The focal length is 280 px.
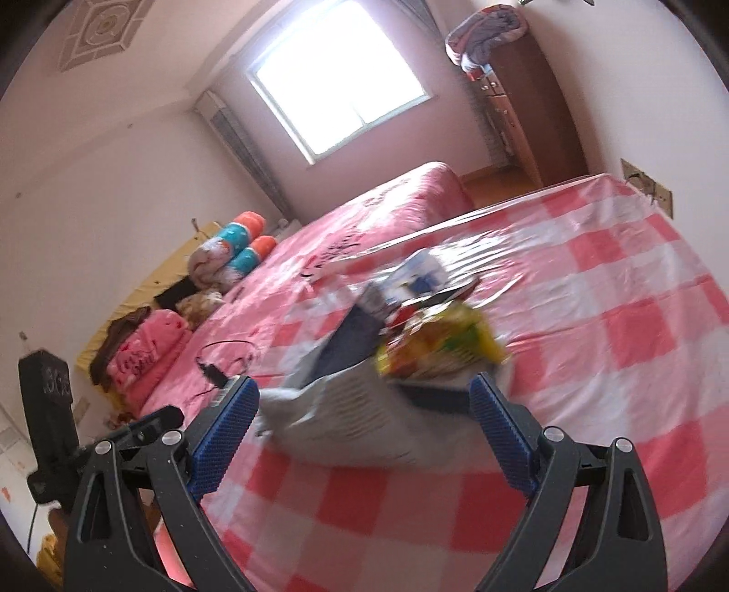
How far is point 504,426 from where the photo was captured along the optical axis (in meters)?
0.078

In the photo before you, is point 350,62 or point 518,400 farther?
point 350,62

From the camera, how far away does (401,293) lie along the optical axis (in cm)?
28.5

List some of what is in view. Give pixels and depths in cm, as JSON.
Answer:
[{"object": "open paper bag", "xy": [365, 419], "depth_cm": 15.8}]

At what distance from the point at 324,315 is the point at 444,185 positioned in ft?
3.549

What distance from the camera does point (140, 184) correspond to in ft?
6.000

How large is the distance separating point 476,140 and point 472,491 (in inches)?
103.00

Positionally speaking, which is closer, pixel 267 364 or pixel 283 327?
pixel 267 364

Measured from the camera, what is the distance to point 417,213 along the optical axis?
933mm

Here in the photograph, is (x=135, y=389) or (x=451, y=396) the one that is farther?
(x=135, y=389)

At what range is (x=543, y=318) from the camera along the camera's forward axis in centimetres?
20.5

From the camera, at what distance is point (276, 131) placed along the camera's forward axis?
250.9cm

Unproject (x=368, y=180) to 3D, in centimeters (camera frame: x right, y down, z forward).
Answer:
(1.0, -121.1, 263.1)

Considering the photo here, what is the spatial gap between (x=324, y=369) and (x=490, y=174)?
253.1 centimetres

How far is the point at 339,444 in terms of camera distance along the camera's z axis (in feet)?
0.543

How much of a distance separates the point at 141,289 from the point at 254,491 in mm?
2327

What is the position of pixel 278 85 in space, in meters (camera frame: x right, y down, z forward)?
(-0.946, -2.295, 2.214)

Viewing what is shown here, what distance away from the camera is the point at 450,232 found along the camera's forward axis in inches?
15.46
